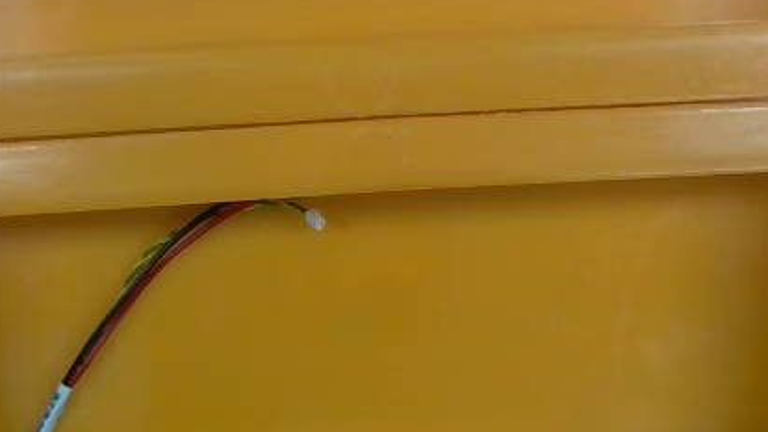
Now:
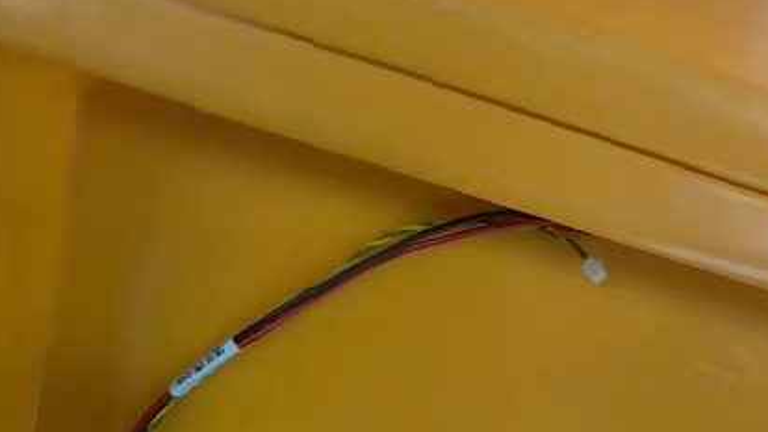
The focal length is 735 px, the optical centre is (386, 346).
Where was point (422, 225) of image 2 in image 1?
[169, 235]
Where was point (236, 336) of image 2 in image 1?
[64, 379]
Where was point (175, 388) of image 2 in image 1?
out of view
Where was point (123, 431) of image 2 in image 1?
out of view
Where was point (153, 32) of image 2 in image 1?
out of view
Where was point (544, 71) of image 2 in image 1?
[101, 97]
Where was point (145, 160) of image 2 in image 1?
out of view
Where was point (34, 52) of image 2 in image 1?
out of view
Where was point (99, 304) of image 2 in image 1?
out of view
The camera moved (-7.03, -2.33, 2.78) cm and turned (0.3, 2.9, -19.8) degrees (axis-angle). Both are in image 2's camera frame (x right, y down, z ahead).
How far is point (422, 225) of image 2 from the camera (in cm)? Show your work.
In image 1: (169, 235)
Lens distortion: small
Corrected for the turn = (169, 235) rotated by (-0.3, -2.9, 19.8) degrees = (180, 163)
Shift in x = 180 − 422 = -242 px
Pixels from centre = 180 − 386 = -206 px
Depth = (focal length × move right − pixels from centre × move ahead) / shift = (735 × (-7.03) − (-206) × 2.78) / (-242) = (-5167.05 − (-572.68)) / (-242) = -4594.37 / (-242) = 19.0 cm
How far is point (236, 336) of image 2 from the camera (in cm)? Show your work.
In image 1: (64, 379)
Lens distortion: small
Corrected for the turn = (64, 379) rotated by (-0.3, -2.9, 19.8) degrees = (27, 263)
Shift in x = 27 − 236 = -209 px
Pixels from centre = 27 − 386 = -359 px
Depth = (focal length × move right − pixels from centre × move ahead) / shift = (735 × (-7.03) − (-359) × 2.78) / (-209) = (-5167.05 − (-998.02)) / (-209) = -4169.03 / (-209) = 19.9 cm
